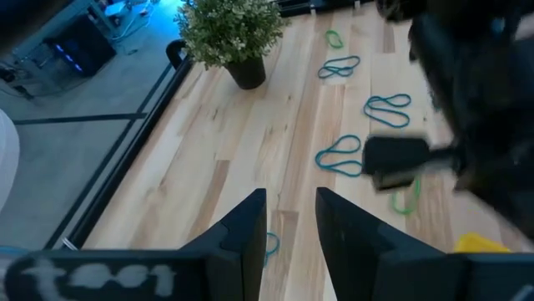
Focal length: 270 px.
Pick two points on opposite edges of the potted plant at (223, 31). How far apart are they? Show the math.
Actual size: about 17.8 cm
Edges: (178, 14), (269, 49)
Size in pixels = sqrt((269 - 178)^2 + (49 - 14)^2) = 97 px
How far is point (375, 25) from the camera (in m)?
0.58
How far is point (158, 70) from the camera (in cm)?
261.2
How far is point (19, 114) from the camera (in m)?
2.94
